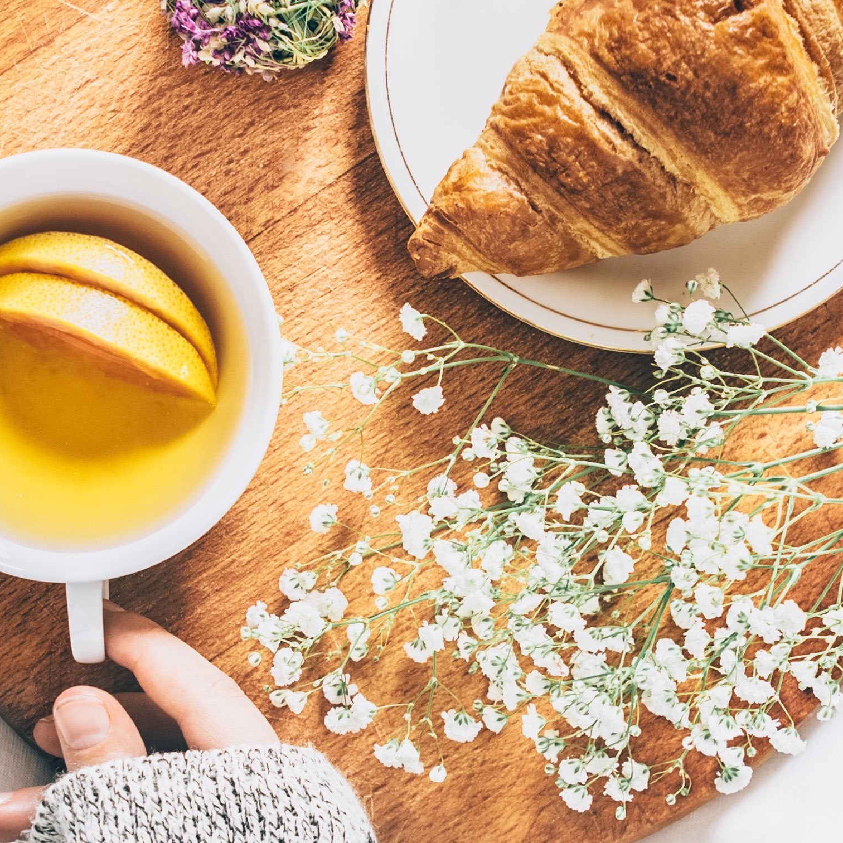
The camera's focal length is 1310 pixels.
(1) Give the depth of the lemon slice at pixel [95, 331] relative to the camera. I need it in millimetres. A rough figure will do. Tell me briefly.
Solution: The lemon slice at pixel [95, 331] has a depth from the camera of 300 millimetres.
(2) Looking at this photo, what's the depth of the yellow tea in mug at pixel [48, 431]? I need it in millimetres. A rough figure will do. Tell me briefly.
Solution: From the lens, the yellow tea in mug at pixel [48, 431] is about 319 millimetres away.
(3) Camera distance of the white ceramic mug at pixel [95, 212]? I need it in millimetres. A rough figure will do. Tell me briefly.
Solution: The camera is separated from the white ceramic mug at pixel [95, 212] by 314 millimetres.
